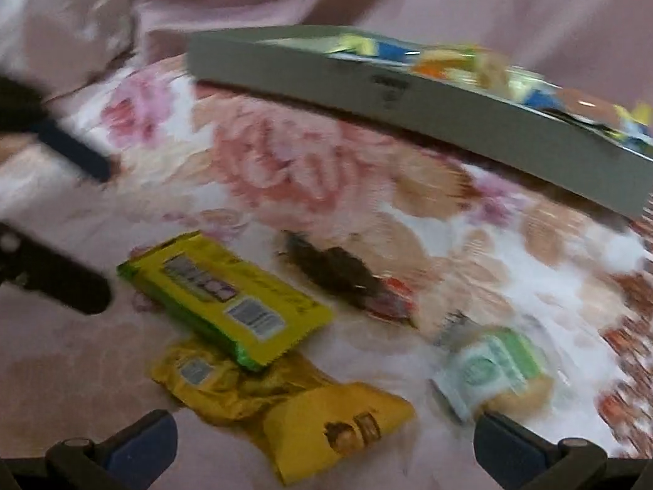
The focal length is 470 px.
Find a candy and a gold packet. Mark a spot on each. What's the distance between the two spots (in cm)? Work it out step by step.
Candy: at (341, 269), depth: about 24.8 cm
Gold packet: at (285, 407), depth: about 17.2 cm
Gap in the image plane: about 6.2 cm
Depth gap = 24.8 - 17.2 = 7.6 cm
Straight-line distance = sqrt(gap in the image plane^2 + depth gap^2) = sqrt(6.2^2 + 7.6^2) = 9.8 cm
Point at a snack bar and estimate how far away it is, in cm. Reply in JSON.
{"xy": [228, 300], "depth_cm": 21.8}
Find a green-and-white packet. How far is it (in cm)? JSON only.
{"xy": [492, 372], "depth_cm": 18.9}
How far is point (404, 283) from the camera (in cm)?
25.5
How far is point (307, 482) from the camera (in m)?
0.168
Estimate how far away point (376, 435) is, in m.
0.175
